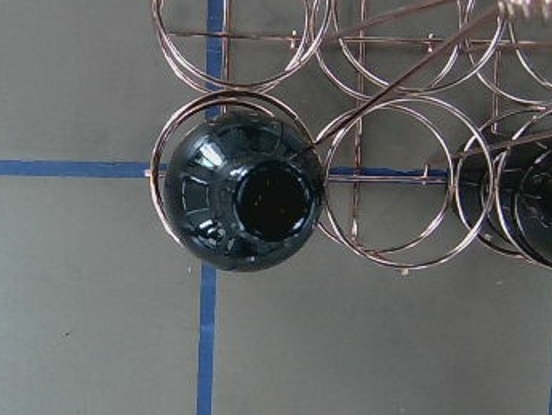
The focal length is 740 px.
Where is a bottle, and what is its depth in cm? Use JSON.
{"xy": [242, 189], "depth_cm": 22.7}
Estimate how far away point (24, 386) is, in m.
0.492
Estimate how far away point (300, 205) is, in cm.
22.8
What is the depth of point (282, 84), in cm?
47.5
